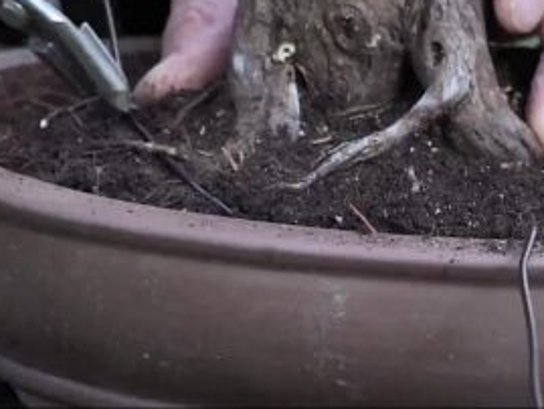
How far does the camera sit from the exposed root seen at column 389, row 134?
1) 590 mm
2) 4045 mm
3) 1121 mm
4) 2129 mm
1
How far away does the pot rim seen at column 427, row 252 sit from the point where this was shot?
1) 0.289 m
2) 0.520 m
2
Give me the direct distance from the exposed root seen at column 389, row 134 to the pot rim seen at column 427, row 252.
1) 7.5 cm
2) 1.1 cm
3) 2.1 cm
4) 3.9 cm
1
